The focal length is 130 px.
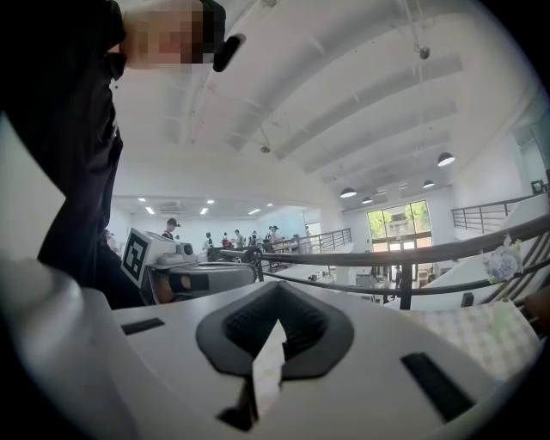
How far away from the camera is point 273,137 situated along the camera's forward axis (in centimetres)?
305.5

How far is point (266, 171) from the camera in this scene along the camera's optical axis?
3.682 m

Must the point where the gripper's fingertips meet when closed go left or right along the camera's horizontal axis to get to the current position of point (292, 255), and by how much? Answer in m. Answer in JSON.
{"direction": "right", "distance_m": 0.133}

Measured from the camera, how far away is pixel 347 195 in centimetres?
379.7

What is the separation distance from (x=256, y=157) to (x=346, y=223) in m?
5.211

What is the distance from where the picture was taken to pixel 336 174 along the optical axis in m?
4.724

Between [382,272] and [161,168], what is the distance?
28.294ft

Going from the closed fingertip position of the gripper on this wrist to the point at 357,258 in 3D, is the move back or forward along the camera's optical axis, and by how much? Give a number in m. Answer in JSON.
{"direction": "forward", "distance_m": 0.579}

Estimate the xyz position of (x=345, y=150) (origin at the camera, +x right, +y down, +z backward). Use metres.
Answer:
(2.124, -2.150, -3.588)

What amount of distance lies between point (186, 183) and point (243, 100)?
196.7 cm

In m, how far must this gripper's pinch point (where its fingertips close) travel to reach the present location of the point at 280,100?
2.844

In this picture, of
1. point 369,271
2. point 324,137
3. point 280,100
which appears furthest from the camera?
point 369,271

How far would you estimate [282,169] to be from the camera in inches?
159.50

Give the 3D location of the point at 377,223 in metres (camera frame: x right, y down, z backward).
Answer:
(4.857, 0.216, -5.439)

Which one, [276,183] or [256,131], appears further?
[276,183]

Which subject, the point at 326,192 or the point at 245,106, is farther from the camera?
the point at 326,192

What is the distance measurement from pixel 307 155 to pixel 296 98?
6.656 feet

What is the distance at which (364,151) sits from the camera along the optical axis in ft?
11.355

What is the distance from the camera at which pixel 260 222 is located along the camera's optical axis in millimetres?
5830

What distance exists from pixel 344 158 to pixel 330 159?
1.569ft

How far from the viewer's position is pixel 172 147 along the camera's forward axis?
213.9 cm

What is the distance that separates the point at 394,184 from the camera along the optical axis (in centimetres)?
429.5

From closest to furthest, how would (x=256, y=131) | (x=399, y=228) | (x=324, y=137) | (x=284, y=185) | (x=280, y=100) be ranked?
(x=280, y=100), (x=256, y=131), (x=324, y=137), (x=284, y=185), (x=399, y=228)

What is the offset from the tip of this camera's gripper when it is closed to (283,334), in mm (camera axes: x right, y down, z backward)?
(30, 462, -357)

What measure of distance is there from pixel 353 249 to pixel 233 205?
6107 mm

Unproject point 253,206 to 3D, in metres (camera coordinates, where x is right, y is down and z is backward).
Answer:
(-1.041, -0.517, -5.565)

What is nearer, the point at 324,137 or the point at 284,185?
the point at 324,137
